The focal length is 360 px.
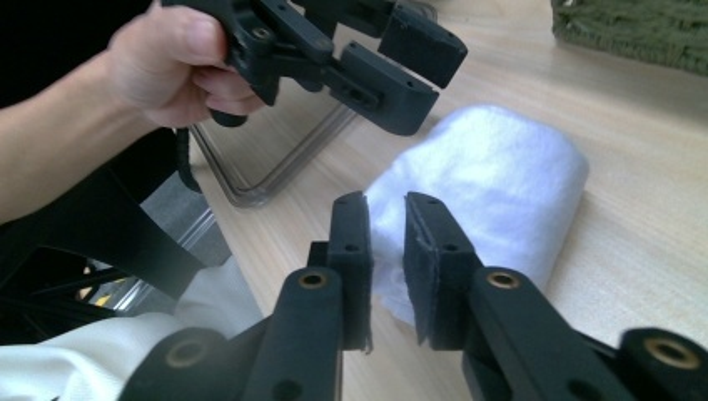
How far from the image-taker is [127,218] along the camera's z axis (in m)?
0.42

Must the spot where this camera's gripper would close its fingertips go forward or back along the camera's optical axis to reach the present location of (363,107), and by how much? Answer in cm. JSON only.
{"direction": "forward", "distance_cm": 3.4}

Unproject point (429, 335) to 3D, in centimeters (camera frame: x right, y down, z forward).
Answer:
(1.6, 2.8, 7.5)

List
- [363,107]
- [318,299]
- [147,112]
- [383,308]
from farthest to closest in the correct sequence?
[147,112] → [383,308] → [363,107] → [318,299]

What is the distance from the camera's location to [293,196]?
0.24m

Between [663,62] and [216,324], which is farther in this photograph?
[216,324]

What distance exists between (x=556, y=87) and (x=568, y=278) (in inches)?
3.98

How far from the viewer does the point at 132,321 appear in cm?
31.8

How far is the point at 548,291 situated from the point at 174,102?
0.22 meters

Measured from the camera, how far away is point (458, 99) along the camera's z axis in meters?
0.21

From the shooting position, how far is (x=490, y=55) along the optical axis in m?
0.22

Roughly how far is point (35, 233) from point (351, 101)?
380 millimetres

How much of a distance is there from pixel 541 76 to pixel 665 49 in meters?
0.05

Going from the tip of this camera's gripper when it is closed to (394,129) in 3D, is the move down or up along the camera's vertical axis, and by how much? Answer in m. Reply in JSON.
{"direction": "up", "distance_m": 0.035}

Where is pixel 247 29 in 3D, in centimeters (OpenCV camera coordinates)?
(-3.9, -6.2, 13.2)

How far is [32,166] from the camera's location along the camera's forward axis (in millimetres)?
257

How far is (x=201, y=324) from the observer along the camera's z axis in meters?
0.34

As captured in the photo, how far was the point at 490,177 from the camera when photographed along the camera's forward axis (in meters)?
0.12

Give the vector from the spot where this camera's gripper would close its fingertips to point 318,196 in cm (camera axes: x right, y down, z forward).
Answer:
(-3.1, -0.8, 12.1)

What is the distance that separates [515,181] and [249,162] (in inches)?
8.29

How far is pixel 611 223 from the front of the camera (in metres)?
0.14

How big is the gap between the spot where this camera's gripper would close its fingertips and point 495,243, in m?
0.04

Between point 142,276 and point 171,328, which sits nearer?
point 171,328

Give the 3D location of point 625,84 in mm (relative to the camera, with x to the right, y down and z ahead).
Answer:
(128, -54, 169)

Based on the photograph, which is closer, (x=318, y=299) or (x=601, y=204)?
(x=318, y=299)

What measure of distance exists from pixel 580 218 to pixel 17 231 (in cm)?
44.7

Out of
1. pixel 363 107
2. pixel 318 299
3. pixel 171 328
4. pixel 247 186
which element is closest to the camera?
pixel 318 299
